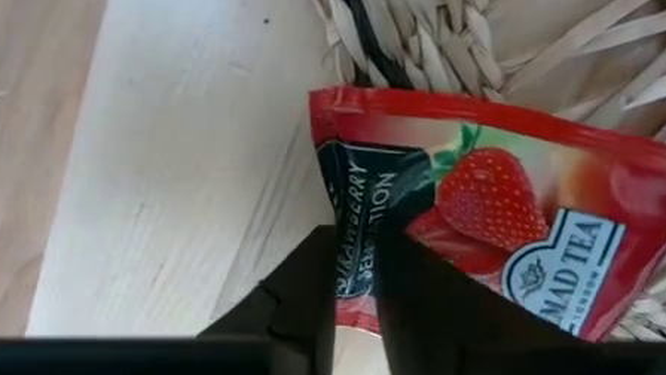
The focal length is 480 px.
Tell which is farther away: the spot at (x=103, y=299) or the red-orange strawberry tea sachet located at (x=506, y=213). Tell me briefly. The more distant is the spot at (x=103, y=299).
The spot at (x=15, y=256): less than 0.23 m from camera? yes
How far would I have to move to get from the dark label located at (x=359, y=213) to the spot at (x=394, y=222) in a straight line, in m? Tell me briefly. approx 0.007 m
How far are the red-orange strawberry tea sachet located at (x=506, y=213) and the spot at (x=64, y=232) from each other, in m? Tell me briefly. 0.097 m or so.
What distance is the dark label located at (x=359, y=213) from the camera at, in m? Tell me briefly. About 0.097 m.
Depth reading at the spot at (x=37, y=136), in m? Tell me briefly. Around 0.100 m.
